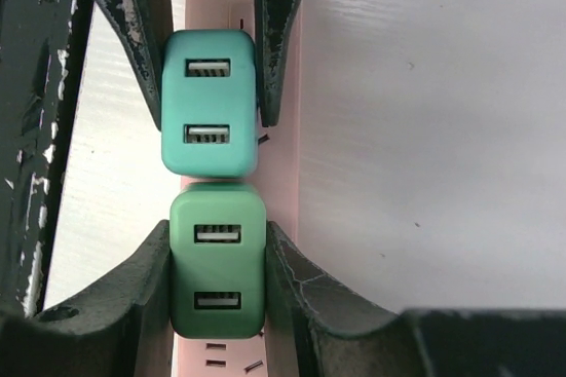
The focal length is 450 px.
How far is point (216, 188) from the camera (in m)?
0.12
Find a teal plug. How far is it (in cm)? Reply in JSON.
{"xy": [209, 69], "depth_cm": 12.0}
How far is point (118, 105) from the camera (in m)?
0.22
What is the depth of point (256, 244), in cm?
11.6
